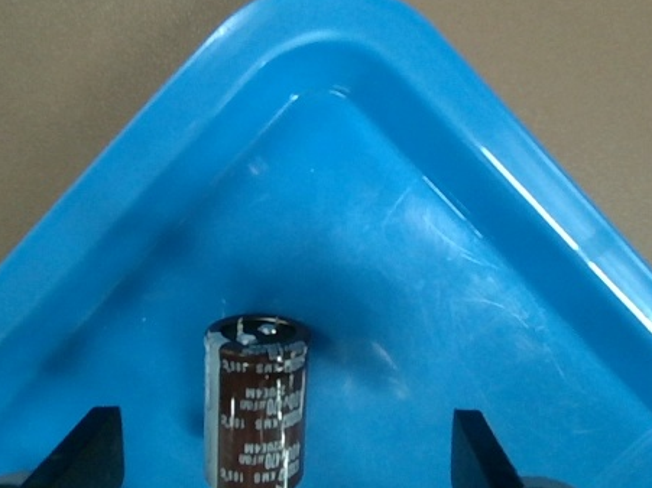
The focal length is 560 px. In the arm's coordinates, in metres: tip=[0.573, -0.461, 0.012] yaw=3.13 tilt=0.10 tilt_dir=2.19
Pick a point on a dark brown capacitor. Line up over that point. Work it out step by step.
Dark brown capacitor: pixel (258, 417)
Spot straight below the gripper: (287, 440)
Error right in the image ~ -0.008 m
Error up in the image ~ 0.014 m
Image right, in the arm's axes = (cos(yaw), sin(yaw)) = (cos(3.13), sin(3.13)) = (-1.000, 0.012)
Image up, in the arm's axes = (-sin(yaw), cos(yaw)) = (-0.012, -1.000)
Move = error right * image right + error up * image up = -0.008 * (-1.000, 0.012) + 0.014 * (-0.012, -1.000) = (0.008, -0.014) m
Goal = tip + move = (0.573, -0.461) + (0.008, -0.014) = (0.581, -0.475) m
Length of the move = sqrt(0.008**2 + (-0.014)**2) = 0.016 m
Already lined up (within 0.02 m)? 0.016 < 0.02, so yes
